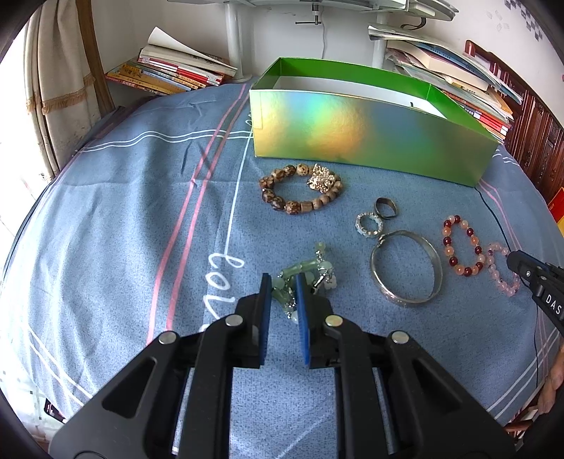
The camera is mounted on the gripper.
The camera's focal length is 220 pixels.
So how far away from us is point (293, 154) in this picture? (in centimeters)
20.7cm

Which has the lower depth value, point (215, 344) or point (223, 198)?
point (215, 344)

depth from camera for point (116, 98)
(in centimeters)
35.0cm

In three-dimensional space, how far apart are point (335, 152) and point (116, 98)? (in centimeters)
54.5cm

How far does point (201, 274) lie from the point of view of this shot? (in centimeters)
13.7cm

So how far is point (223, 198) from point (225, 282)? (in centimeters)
7.8cm

